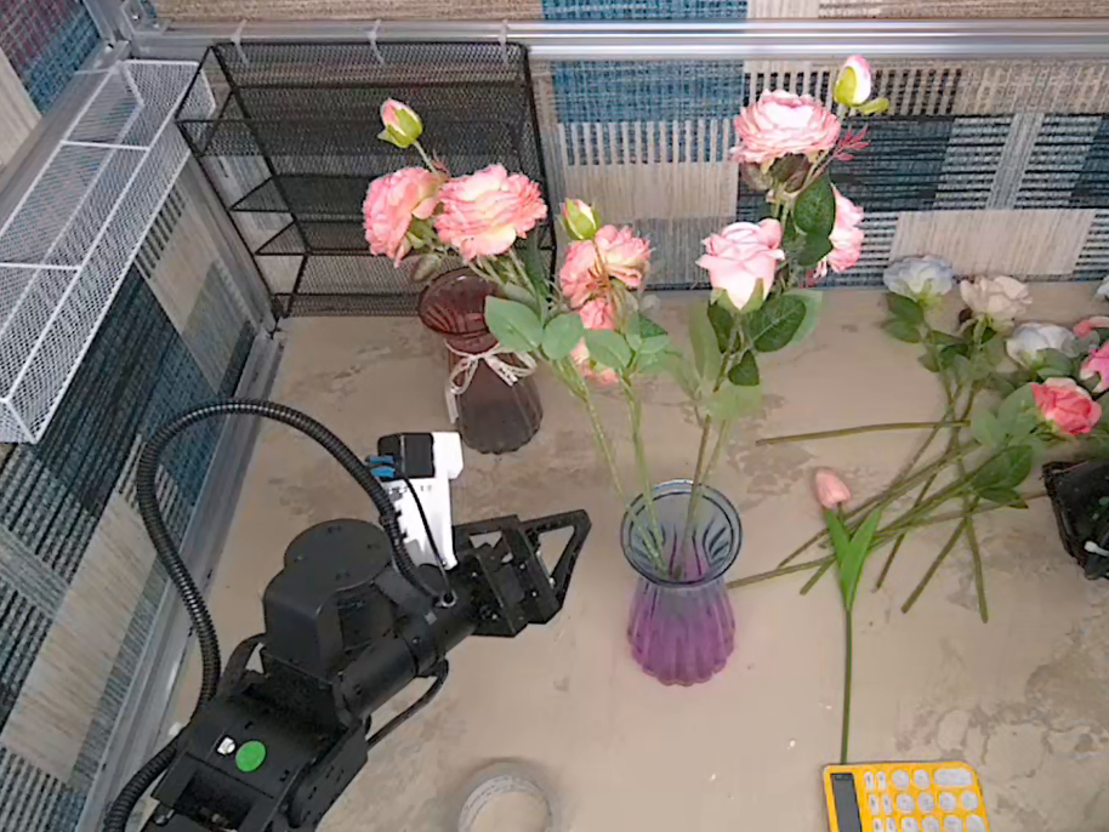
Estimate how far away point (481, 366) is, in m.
0.953
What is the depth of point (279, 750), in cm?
48.2
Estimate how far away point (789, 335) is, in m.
0.653
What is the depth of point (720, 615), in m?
0.918
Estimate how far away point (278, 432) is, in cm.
110.1
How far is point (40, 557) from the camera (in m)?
0.817
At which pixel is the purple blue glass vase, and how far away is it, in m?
(687, 535), 0.801 m
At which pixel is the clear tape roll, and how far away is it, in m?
(508, 818), 0.817 m
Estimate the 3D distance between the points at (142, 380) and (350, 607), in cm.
64.1
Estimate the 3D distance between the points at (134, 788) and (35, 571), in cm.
43.7
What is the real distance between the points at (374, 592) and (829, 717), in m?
0.529
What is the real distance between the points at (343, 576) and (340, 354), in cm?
74.6
